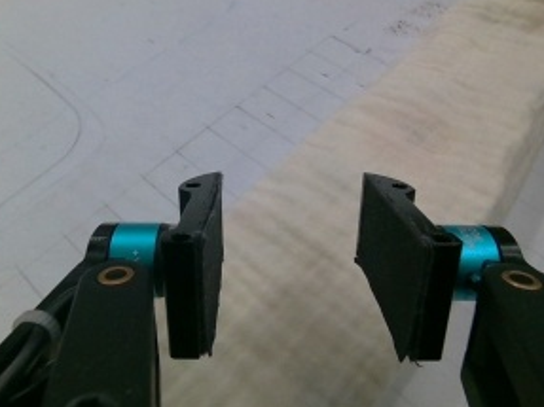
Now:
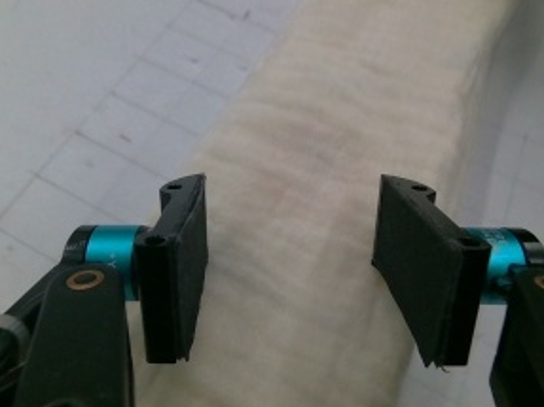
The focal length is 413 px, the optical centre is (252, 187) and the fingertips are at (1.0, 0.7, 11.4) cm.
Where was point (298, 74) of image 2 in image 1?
[405, 82]
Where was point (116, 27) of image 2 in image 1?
[272, 47]
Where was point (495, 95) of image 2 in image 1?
out of view
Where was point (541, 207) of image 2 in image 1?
out of view
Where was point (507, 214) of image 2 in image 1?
out of view
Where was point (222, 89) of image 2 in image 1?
[342, 95]
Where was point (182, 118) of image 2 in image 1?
[311, 110]
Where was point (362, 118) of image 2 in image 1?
[451, 113]
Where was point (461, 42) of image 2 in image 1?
[538, 76]
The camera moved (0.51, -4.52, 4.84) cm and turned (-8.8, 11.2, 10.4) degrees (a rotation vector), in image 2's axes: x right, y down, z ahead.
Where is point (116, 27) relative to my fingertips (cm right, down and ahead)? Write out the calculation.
Same point in image 1: (272, 47)
Lens distortion: small
Corrected for the turn = (272, 47) rotated by (8.8, -11.2, -10.4) degrees = (156, -25)
Shift in y = -25 - 27 = -52 px
Pixels from centre = -25 - 187 = -212 px
Depth = (focal length * move down - pixels from centre * move ahead) / shift = (413 * (-4.52) - (-212) * 4.84) / (-52) = (-1866.76 - (-1026.08)) / (-52) = -840.68 / (-52) = 16.2 cm
Right of the camera = (x - centre x) * depth / focal length = (116 - 252) * 16.2 / 413 = -5.3 cm
Down from the camera = (y - centre y) * depth / focal length = (27 - 187) * 16.2 / 413 = -6.3 cm
From the fingertips = (right, down, depth) - fingertips = (-5.3, -6.3, 16.2) - (1.0, 0.7, 11.4) = (-6.3, -7.0, 4.8) cm
Between the fingers? no
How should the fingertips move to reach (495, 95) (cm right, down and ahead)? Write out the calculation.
Same point in image 1: out of view, so can't triangulate
Depth ≈ 16.3 cm
Right of the camera = (x - centre x) * depth / focal length = (495 - 252) * 16.3 / 413 = 9.6 cm
Down from the camera = (y - centre y) * depth / focal length = (95 - 187) * 16.3 / 413 = -3.6 cm
From the fingertips = (right, down, depth) - fingertips = (9.6, -3.6, 16.3) - (1.0, 0.7, 11.4) = (8.6, -4.3, 4.9) cm
Between the fingers? no
